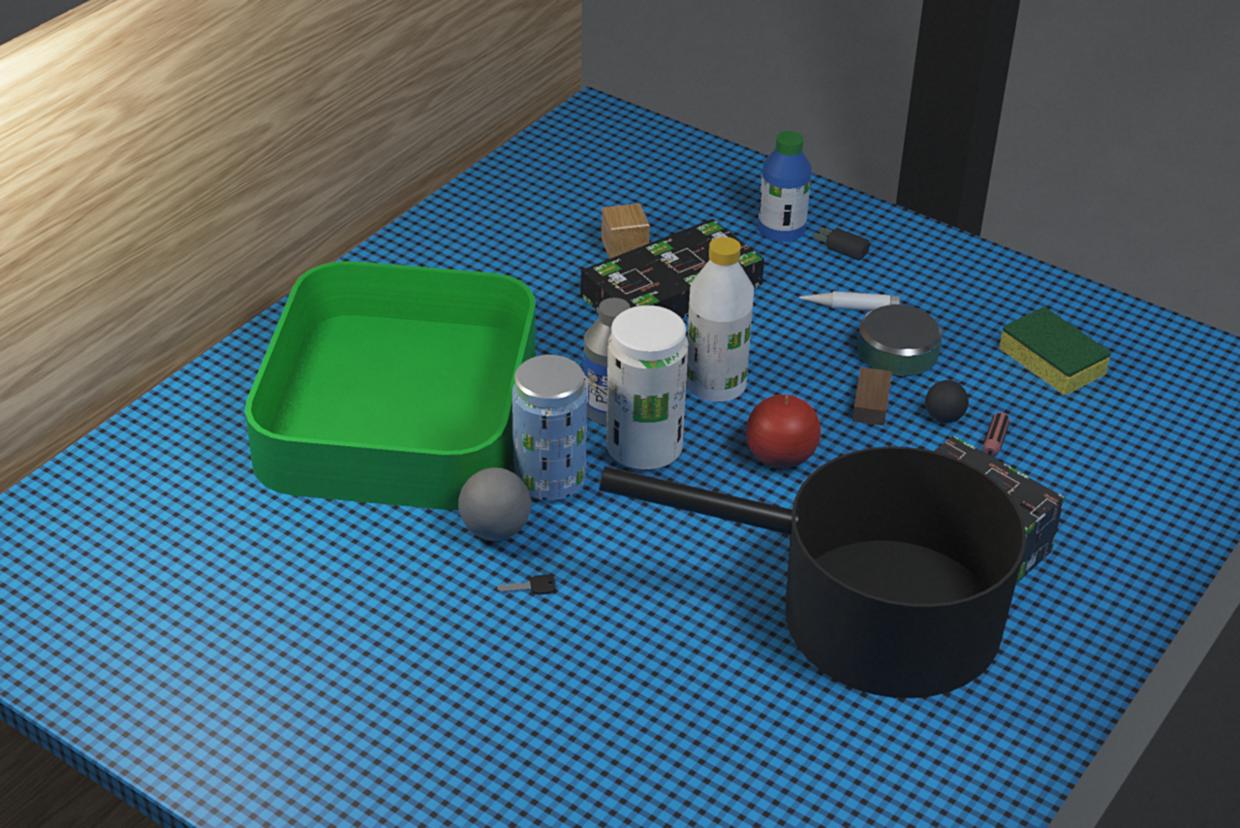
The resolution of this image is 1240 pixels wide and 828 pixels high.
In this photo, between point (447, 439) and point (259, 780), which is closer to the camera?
point (259, 780)

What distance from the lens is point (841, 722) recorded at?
64.66 inches

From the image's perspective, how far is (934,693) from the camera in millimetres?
1665

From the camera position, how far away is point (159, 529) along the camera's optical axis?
180.4 centimetres

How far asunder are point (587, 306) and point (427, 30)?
36.0 centimetres

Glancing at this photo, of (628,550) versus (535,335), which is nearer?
(628,550)

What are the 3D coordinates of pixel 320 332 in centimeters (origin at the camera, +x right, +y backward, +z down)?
(-31.4, -203.4, -8.6)

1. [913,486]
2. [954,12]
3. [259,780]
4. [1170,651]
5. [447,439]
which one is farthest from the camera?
[954,12]

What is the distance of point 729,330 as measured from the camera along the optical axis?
75.11 inches

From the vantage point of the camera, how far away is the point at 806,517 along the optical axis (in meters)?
1.73

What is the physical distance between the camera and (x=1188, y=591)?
177.1 centimetres

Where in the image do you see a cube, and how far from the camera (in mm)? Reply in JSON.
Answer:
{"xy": [624, 229], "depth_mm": 2123}

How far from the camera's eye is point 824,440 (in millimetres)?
1922

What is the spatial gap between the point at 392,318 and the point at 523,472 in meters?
0.31

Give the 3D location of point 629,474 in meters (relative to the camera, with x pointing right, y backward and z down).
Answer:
(0.008, -1.665, 0.052)

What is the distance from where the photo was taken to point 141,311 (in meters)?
1.93

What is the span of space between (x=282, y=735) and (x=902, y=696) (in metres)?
0.53

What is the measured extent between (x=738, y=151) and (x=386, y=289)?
51.9 cm

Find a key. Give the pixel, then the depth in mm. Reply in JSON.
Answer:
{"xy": [534, 585], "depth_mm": 1756}
